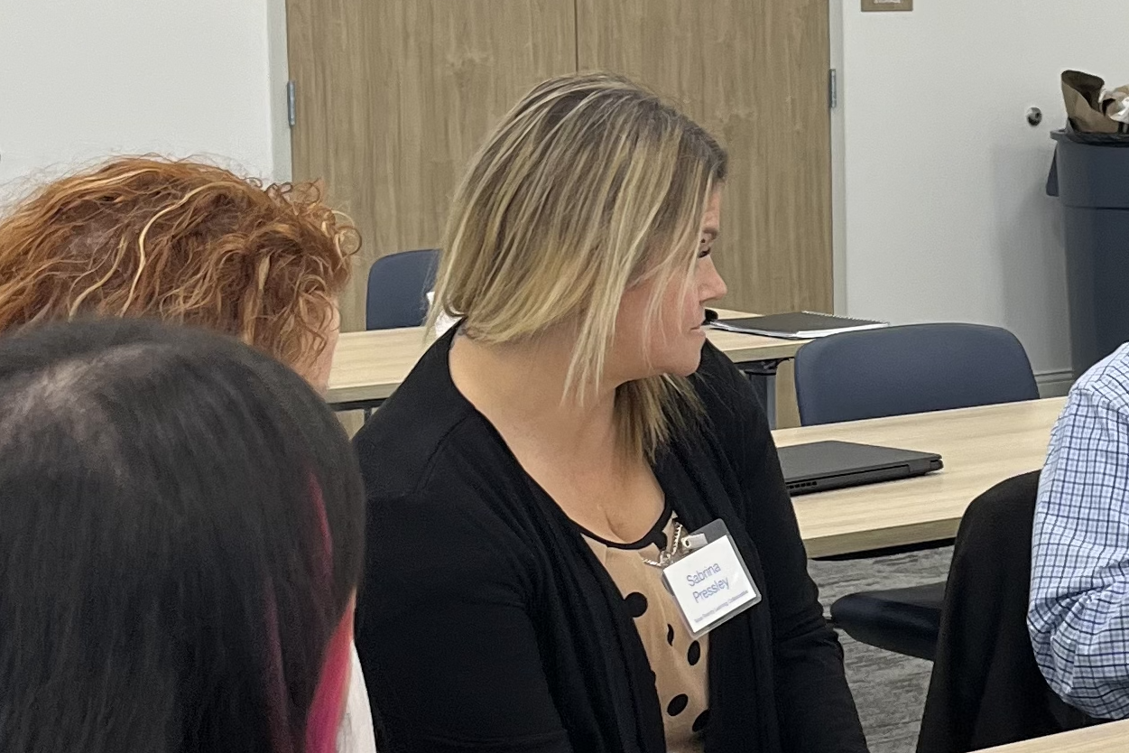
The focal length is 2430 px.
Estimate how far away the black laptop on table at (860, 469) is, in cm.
396.1
